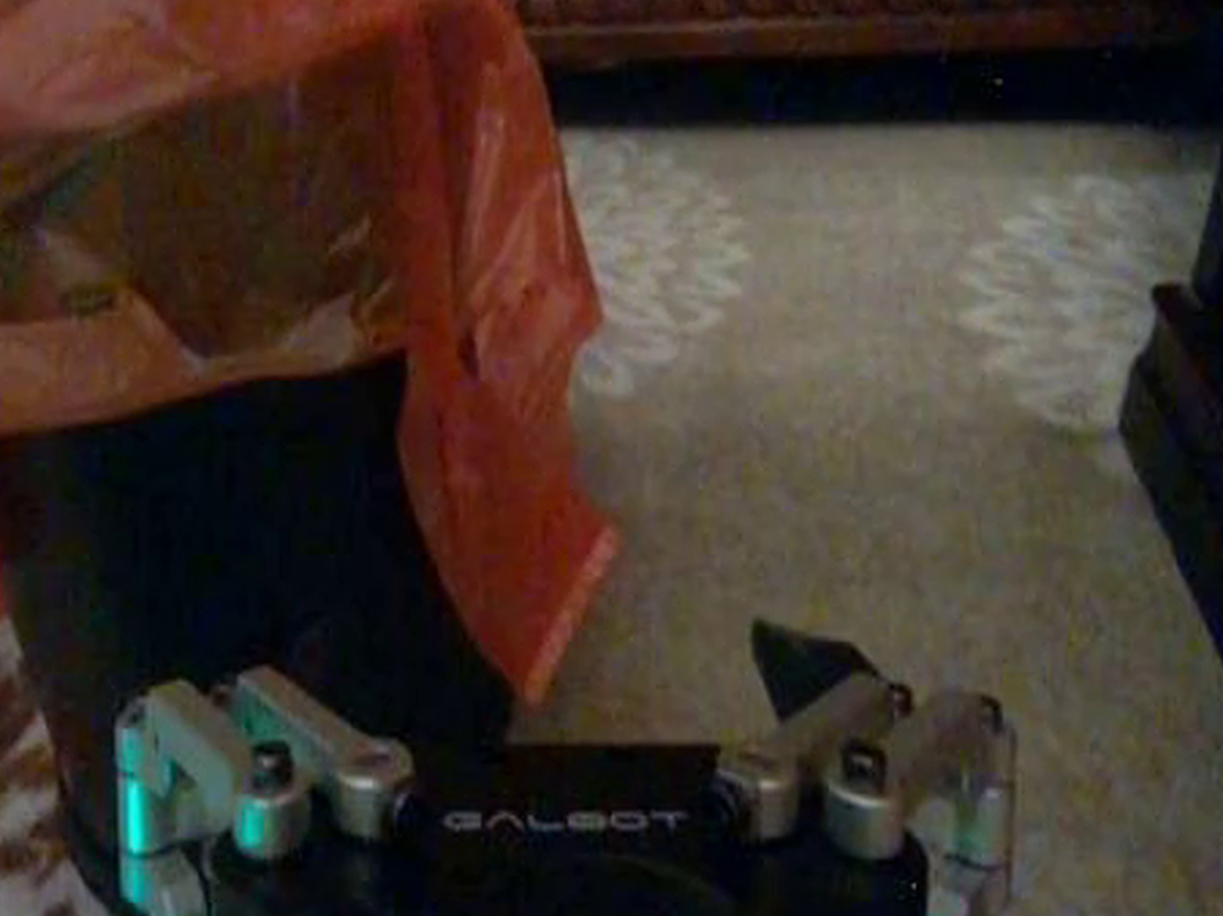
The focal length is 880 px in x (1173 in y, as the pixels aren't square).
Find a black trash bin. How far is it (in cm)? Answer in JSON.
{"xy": [205, 539], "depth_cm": 28.4}
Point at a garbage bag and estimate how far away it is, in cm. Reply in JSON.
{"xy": [150, 175], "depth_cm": 24.0}
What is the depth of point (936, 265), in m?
0.691
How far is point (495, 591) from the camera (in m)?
0.336
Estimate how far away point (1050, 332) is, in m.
0.611
